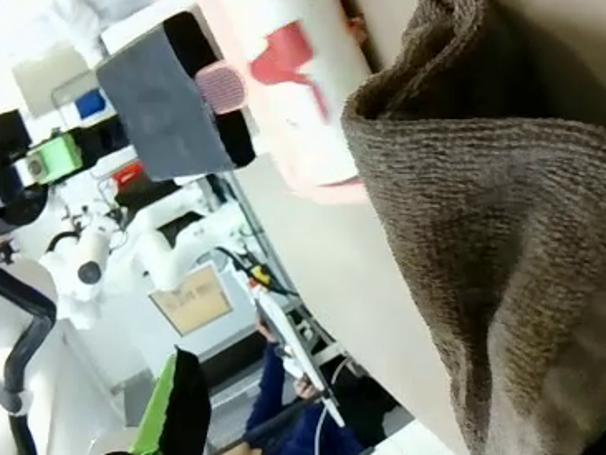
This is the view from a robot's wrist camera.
Operator: For this image, determine the depth of point (156, 111).
[1] 12.9 in
[2] 22.8 in
[3] 40.5 in
[4] 71.6 in
Robot: 1
Operator: Tell me: point (229, 240) or point (398, 290), which is nearer the camera?
[1] point (229, 240)
[2] point (398, 290)
Robot: 2
Operator: Which is nearer to us in this shot, point (88, 245) or point (221, 219)?
[1] point (88, 245)
[2] point (221, 219)
Robot: 1
Operator: Estimate the distance from the camera to point (535, 379).
[1] 1.2 in
[2] 4.2 in
[3] 7.9 in
[4] 2.2 in
Robot: 2
